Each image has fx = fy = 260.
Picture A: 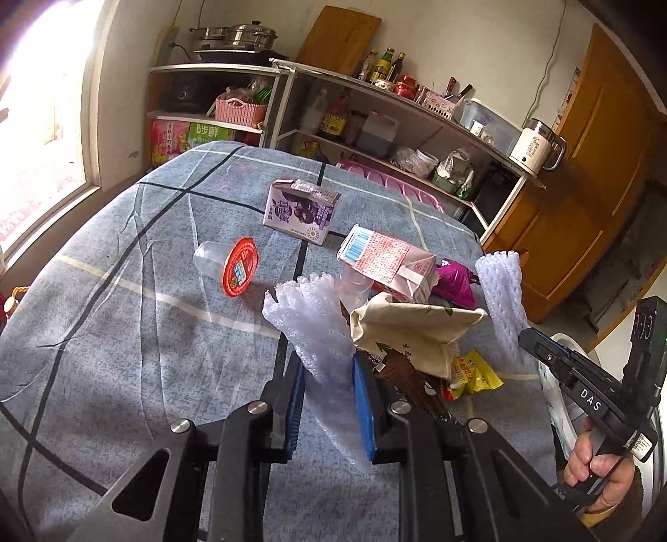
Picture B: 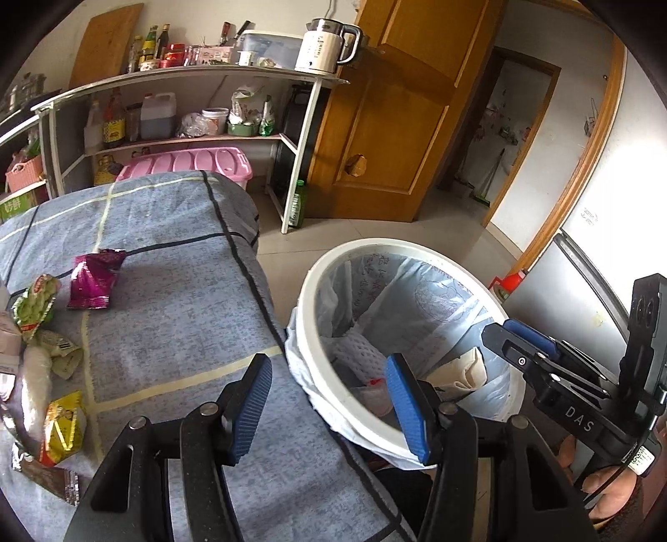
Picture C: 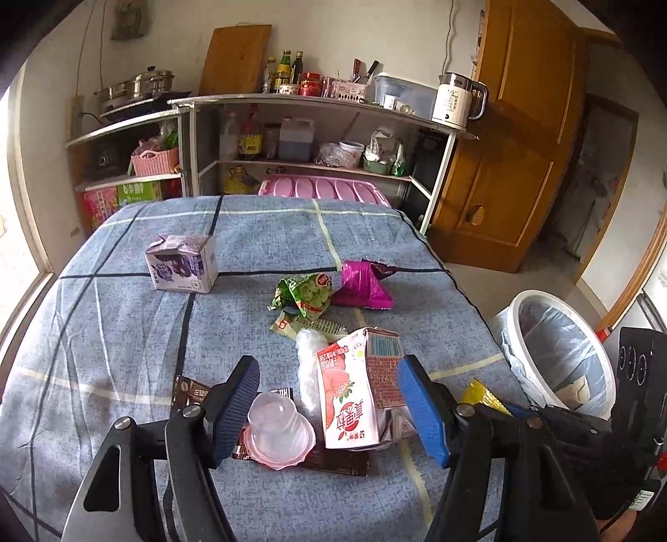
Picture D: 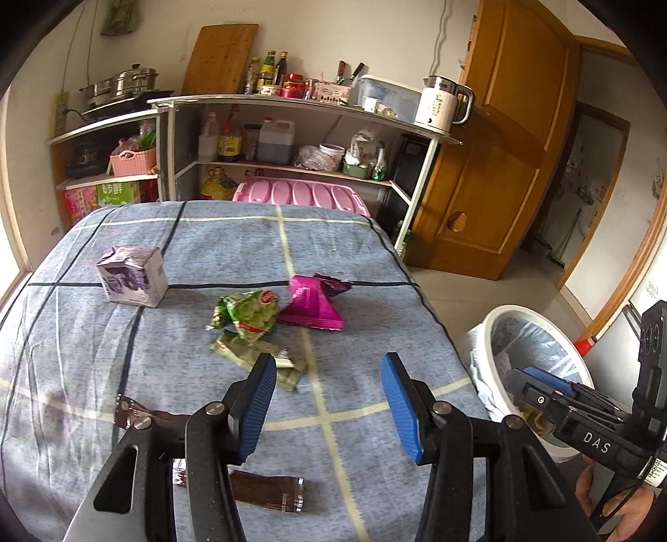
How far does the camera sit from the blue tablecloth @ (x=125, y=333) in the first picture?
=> 13.9 centimetres.
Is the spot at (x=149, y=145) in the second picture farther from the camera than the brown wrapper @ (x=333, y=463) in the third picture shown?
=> Yes.
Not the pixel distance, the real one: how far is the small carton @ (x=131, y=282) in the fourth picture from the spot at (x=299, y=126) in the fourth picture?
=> 121.0 centimetres.
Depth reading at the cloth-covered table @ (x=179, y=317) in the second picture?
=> 17.8 centimetres.
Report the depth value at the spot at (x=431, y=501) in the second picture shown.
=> 4.2 centimetres.
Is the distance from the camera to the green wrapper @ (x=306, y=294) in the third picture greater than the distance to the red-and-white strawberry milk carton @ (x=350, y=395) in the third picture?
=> Yes.
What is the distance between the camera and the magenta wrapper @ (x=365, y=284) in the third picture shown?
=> 25.7 centimetres.
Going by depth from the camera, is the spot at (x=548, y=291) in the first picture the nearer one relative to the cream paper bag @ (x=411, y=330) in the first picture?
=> No.
